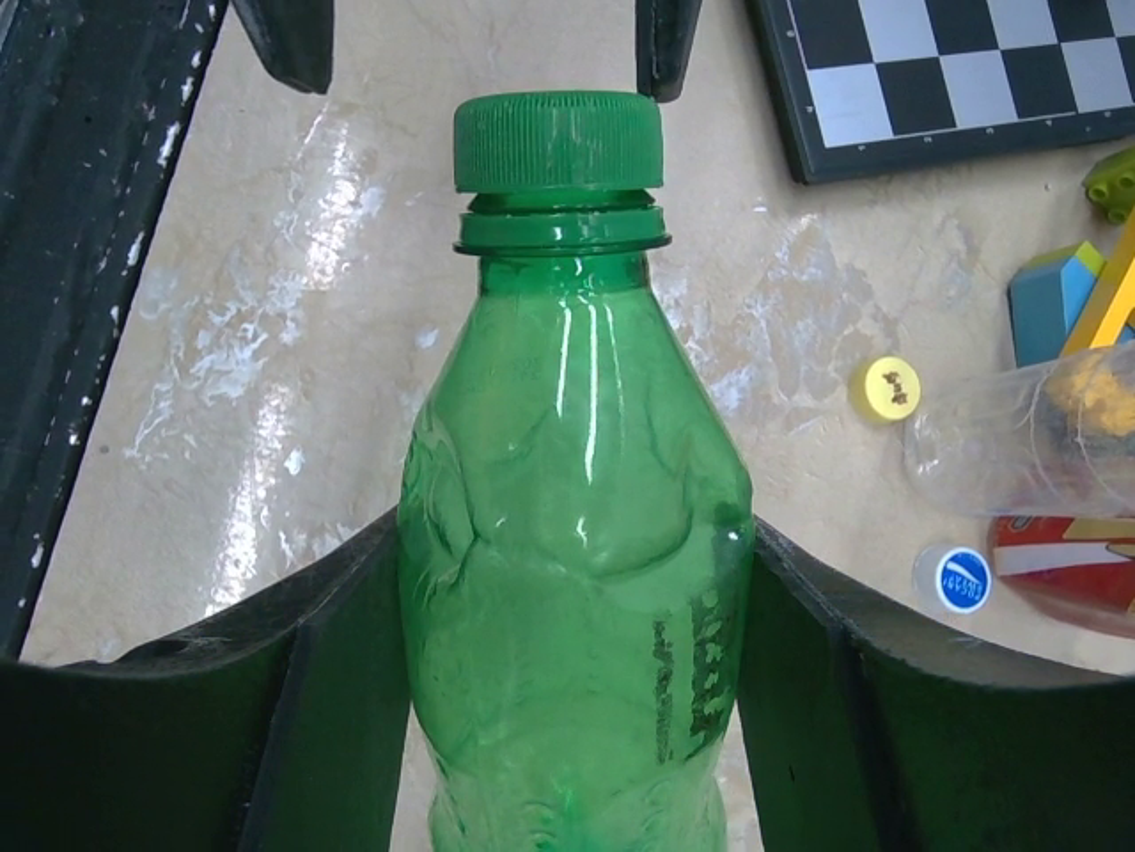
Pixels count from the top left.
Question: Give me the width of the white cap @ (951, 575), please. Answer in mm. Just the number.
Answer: 34

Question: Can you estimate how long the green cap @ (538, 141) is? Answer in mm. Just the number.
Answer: 28

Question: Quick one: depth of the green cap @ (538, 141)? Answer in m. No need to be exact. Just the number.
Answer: 0.09

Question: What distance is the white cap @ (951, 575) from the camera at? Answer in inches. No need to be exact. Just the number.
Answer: 12

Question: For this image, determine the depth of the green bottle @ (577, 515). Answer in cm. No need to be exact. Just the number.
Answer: 9

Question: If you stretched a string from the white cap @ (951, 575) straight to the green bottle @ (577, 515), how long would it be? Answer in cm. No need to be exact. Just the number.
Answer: 27

